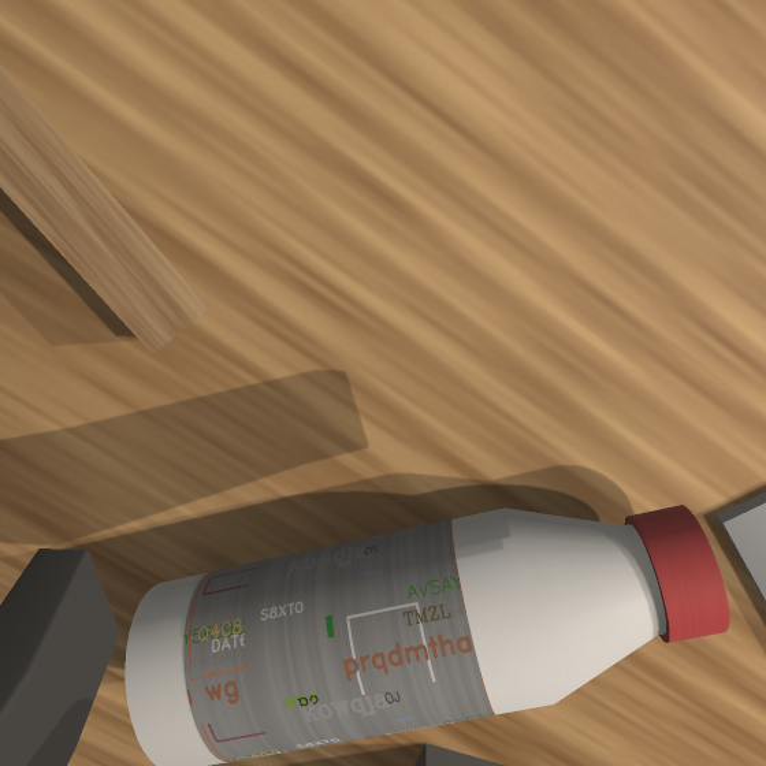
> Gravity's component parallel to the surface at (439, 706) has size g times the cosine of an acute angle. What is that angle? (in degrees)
79 degrees.
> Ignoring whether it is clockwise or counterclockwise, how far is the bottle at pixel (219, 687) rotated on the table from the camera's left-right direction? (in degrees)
16 degrees.
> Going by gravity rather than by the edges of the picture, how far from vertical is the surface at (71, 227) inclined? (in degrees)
90 degrees.
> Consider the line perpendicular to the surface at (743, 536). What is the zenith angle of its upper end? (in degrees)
0 degrees.
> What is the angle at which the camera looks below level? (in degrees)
69 degrees.
